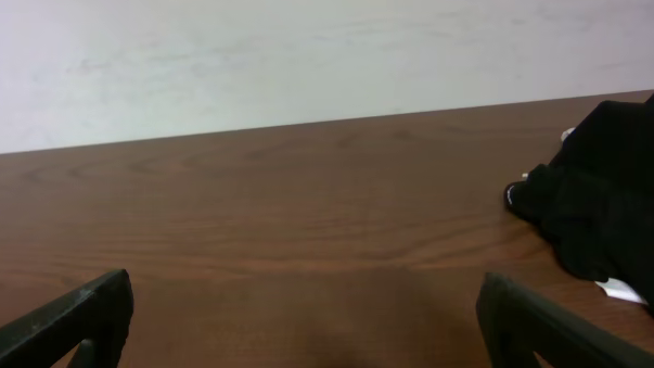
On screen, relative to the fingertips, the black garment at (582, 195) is higher.
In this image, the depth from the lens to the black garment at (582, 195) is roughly 0.298m.
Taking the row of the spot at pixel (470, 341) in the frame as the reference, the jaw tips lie above it.
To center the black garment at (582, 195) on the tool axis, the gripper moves 0.238m to the right and 0.072m down.
